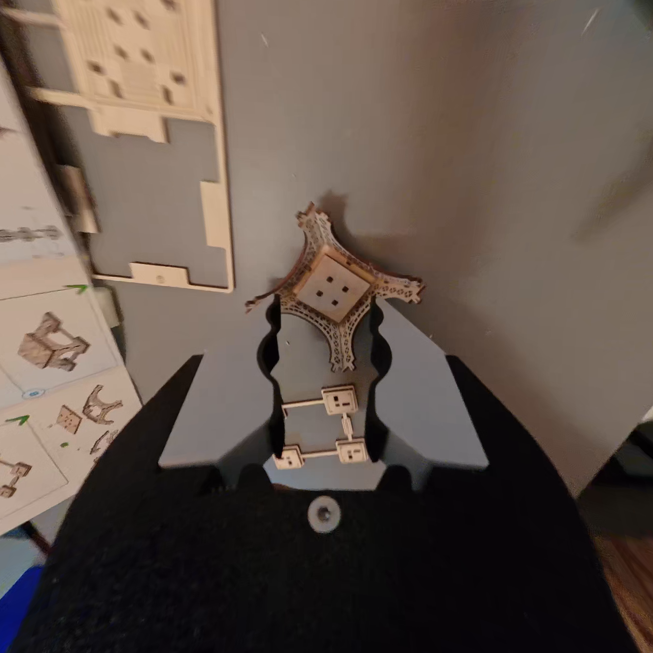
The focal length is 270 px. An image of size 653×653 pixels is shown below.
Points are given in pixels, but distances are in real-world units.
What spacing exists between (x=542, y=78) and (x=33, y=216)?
0.808ft

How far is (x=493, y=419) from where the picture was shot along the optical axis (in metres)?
0.07

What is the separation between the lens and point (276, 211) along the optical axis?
0.496 feet

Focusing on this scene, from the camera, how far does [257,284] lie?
0.567ft

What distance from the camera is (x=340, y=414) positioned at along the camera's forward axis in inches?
8.81

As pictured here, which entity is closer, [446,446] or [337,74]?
[446,446]

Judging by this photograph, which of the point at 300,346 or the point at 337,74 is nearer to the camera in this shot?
the point at 337,74

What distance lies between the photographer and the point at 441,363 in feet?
0.30

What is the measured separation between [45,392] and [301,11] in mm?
252

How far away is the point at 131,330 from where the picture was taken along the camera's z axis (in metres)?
0.19

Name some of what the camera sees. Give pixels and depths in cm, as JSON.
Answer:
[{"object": "grey table", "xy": [459, 141], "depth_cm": 13.3}, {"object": "punched-out parts sheet", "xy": [136, 122], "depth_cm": 13.1}, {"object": "instruction sheet", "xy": [46, 353], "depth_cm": 16.7}]

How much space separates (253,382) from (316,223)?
87 mm

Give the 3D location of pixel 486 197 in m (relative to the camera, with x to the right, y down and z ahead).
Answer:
(0.084, -0.068, 0.145)

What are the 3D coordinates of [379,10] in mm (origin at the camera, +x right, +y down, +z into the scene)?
(22, -129, 112)

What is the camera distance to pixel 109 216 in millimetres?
155

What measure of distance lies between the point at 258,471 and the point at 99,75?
0.18 m

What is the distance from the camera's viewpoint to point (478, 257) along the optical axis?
6.29 inches
